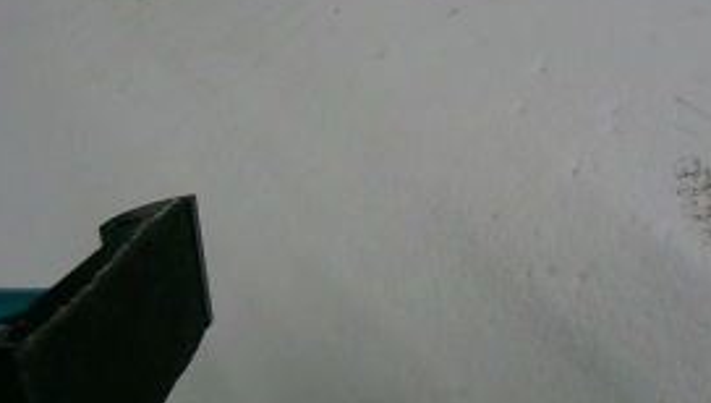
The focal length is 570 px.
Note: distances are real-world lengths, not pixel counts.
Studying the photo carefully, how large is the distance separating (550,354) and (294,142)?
0.101 metres

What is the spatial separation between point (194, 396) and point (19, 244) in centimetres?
7.9

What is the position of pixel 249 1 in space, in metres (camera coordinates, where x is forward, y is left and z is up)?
(0.228, 0.041, 0.079)

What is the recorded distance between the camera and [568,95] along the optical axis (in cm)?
17.5

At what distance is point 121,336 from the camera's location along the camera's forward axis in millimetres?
74

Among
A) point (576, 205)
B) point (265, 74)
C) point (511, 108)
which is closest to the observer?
point (576, 205)

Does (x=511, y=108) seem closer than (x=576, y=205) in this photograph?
No

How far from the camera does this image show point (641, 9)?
0.623 feet

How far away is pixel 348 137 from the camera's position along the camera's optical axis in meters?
0.182

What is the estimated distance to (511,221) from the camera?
0.155 m

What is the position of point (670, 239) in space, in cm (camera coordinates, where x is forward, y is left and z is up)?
(14.3, -8.4, -1.0)

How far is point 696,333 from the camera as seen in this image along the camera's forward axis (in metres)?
0.129

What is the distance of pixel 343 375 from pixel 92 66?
15.6 centimetres

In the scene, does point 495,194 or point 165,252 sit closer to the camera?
point 165,252

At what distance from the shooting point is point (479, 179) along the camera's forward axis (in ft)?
0.540

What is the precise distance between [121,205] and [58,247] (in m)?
0.021

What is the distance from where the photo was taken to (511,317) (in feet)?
0.462

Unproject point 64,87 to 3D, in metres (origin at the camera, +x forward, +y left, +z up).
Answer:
(0.219, 0.106, 0.042)

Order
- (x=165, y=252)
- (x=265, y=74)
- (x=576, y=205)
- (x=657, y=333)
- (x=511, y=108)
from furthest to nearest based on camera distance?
(x=265, y=74)
(x=511, y=108)
(x=576, y=205)
(x=657, y=333)
(x=165, y=252)

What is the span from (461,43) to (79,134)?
0.135 m

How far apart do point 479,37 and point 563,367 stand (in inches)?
4.59

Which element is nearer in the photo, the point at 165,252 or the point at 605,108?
the point at 165,252

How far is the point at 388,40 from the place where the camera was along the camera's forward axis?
203 mm
